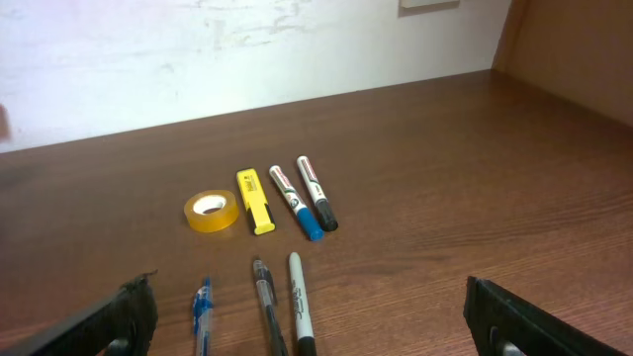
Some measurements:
Operator: How much larger is the depth of pixel x=327, y=256 than that of pixel x=509, y=302?
Robot: 234 mm
Operator: Tell me which of pixel x=590, y=292 and pixel x=515, y=239 is more distant from the lens.
Robot: pixel x=515, y=239
Operator: What's the camera's distance to pixel x=378, y=153?
Robot: 452 mm
Operator: I need the actual distance from pixel x=515, y=239 to pixel x=378, y=153, not the on-screen one.
Robot: 201 mm
